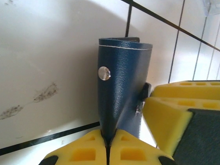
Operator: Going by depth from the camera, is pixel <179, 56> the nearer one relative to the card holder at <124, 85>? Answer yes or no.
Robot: no
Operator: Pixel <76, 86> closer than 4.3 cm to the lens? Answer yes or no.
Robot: no
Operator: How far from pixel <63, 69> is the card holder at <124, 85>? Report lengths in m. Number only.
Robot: 0.04
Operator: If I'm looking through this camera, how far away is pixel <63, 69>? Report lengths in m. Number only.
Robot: 0.09
